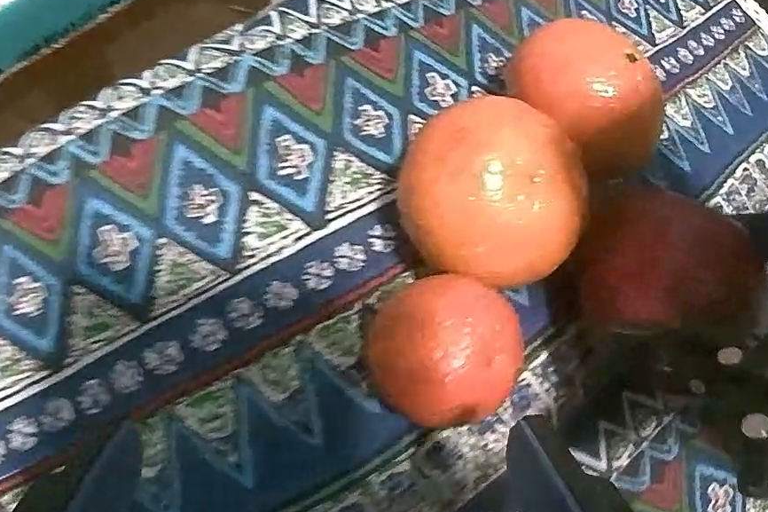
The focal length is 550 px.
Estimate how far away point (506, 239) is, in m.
0.153
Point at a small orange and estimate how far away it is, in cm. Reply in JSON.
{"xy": [444, 349], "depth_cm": 14.3}
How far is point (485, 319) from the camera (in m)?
0.147
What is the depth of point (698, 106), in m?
0.230
